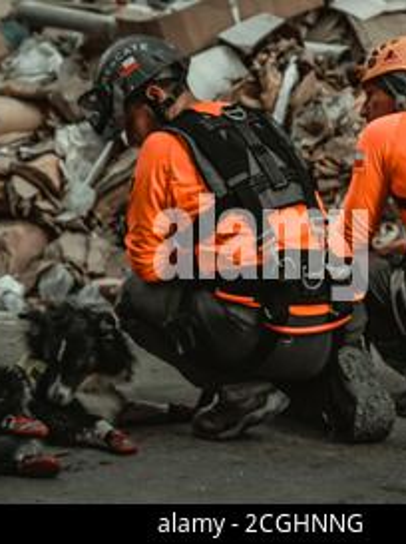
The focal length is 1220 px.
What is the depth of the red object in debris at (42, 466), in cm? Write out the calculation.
Opposite edges: (17, 467), (62, 467)
Real size: about 13.9 cm
Size in pixels = 62 - 17 = 45 px
Distance = focal length * real size / size in pixels = 1220 * 13.9 / 45 = 376.8 cm
